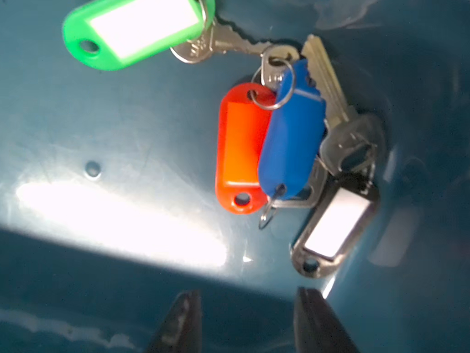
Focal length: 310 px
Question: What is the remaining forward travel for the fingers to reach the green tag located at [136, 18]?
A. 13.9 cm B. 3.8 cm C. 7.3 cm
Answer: B. 3.8 cm

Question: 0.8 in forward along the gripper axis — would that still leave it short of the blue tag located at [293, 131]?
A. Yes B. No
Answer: A. Yes

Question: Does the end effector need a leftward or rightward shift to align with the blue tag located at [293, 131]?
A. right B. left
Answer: A. right

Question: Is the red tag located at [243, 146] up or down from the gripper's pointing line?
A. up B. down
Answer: A. up

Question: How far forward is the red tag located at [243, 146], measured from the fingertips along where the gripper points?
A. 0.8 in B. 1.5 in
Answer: B. 1.5 in

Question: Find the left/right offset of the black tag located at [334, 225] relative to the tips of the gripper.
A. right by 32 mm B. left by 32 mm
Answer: A. right by 32 mm

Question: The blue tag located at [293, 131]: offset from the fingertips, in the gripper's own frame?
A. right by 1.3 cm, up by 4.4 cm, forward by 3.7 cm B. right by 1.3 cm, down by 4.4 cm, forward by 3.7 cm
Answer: A. right by 1.3 cm, up by 4.4 cm, forward by 3.7 cm

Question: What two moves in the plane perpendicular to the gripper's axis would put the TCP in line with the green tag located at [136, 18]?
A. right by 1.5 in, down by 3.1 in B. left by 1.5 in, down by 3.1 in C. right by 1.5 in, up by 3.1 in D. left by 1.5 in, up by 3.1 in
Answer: D. left by 1.5 in, up by 3.1 in

